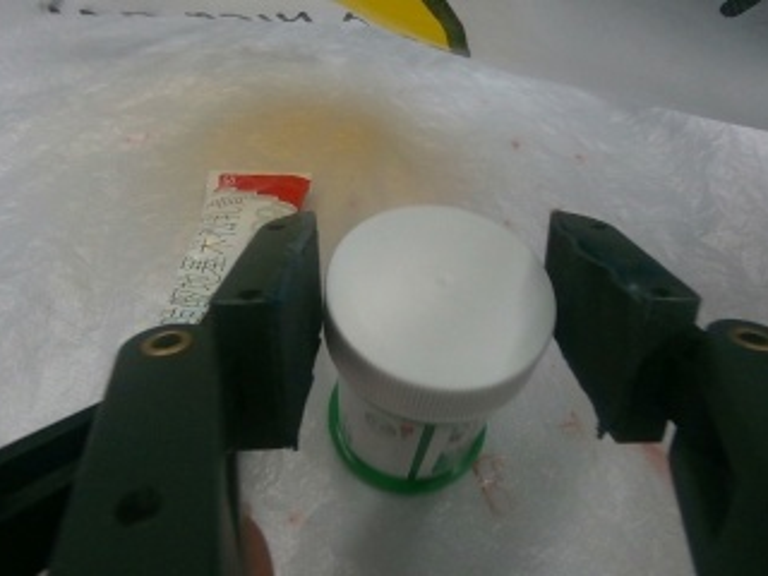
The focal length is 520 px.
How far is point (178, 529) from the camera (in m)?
0.04
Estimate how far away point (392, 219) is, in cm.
9.0
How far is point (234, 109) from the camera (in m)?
0.20
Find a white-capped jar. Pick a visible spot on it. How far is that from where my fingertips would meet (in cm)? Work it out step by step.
Where the fingertips would meet: at (429, 266), depth ≈ 10.8 cm
White-capped jar: at (438, 318), depth ≈ 7.8 cm
Ahead = object depth - fingertip depth = 7.8 - 10.8 = -3.0 cm
Right of the fingertips ≈ 0.0 cm
Down from the fingertips ≈ 0.9 cm
Total distance = sqrt(ahead^2 + right^2 + down^2) = sqrt((-3.0)^2 + 0.0^2 + 0.9^2) = 3.1 cm
